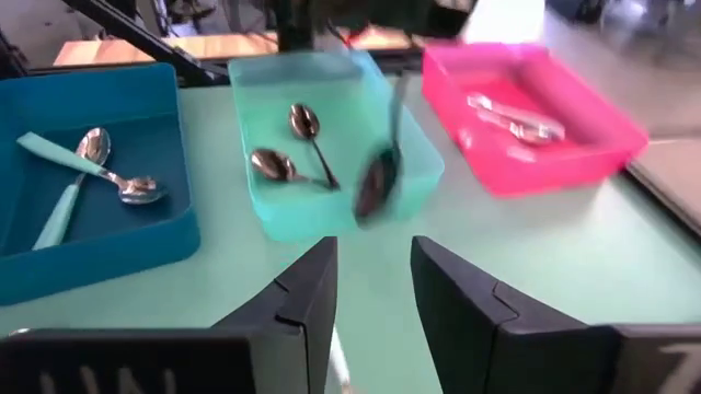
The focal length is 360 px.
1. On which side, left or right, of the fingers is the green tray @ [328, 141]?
Left.
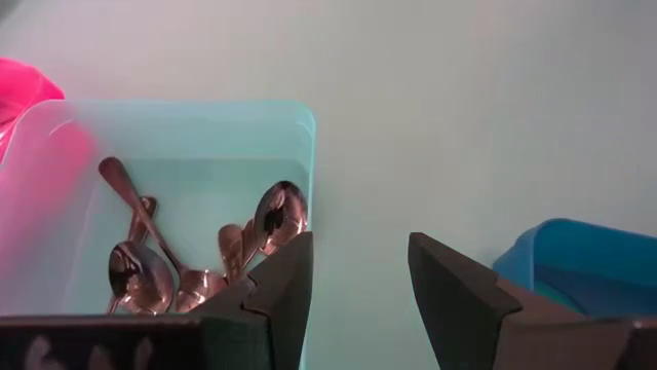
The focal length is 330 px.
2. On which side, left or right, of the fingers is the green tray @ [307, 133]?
Left.
